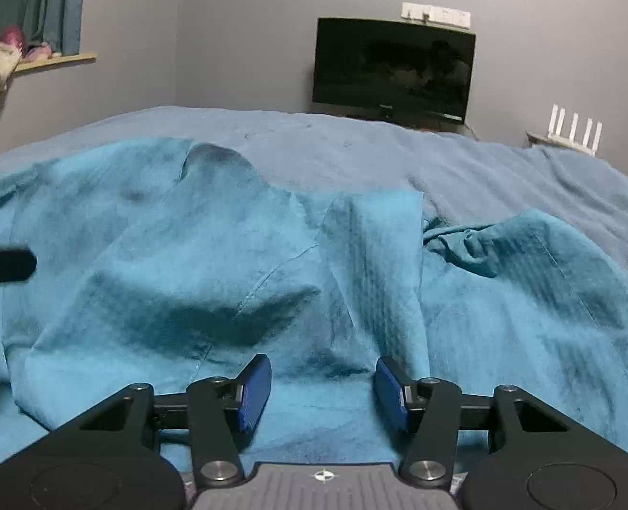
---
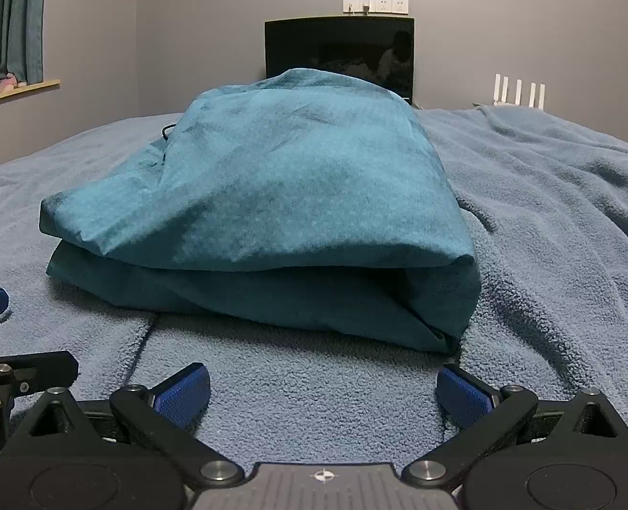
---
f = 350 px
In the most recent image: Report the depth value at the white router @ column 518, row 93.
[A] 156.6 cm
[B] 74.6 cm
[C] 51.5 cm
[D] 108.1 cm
[A] 156.6 cm
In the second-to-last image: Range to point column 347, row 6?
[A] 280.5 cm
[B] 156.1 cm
[B] 156.1 cm
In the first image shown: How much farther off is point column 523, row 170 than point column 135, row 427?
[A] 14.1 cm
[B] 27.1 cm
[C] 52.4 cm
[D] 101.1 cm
[C] 52.4 cm
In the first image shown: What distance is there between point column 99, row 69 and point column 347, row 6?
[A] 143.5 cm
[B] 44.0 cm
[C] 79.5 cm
[A] 143.5 cm
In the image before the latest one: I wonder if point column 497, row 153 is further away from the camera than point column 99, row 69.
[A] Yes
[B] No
[B] No
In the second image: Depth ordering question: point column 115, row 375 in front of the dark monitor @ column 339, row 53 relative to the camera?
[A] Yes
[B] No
[A] Yes
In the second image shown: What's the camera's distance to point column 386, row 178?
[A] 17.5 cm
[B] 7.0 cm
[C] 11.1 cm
[A] 17.5 cm
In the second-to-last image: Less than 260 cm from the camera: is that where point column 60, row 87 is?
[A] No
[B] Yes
[B] Yes
